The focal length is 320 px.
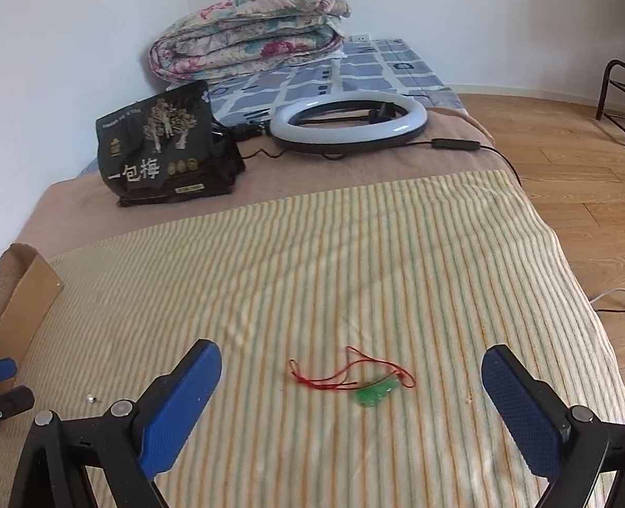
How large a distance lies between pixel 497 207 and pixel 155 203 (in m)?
0.456

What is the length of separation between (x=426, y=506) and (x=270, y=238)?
0.896ft

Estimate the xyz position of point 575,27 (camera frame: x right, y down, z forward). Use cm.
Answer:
(134.4, -121.9, 91.7)

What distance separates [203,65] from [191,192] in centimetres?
84.9

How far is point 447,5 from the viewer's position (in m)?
1.069

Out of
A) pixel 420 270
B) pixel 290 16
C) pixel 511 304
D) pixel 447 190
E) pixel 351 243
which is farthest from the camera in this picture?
pixel 290 16

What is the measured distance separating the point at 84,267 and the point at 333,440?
1.286ft

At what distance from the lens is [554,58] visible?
109.9 centimetres

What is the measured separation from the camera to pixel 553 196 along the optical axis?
750 mm

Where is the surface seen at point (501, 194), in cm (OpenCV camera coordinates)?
(20.4, -6.5, 30.2)

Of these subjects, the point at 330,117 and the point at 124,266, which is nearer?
the point at 124,266

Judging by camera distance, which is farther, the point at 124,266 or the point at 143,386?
the point at 124,266

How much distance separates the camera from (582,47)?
3.227 ft

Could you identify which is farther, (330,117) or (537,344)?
(330,117)

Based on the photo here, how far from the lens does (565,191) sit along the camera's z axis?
751 mm

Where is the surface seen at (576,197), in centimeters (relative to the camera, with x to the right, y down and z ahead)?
(80.4, -17.4, 72.4)

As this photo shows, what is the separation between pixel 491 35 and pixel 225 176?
61.57 inches

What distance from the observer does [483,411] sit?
16.9 centimetres

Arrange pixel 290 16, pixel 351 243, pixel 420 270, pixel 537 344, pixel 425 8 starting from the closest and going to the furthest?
1. pixel 537 344
2. pixel 420 270
3. pixel 351 243
4. pixel 290 16
5. pixel 425 8

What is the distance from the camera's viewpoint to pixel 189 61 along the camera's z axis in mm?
961

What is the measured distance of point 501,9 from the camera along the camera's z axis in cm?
100.7

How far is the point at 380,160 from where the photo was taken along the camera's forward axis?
400 mm

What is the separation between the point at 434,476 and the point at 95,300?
377 millimetres
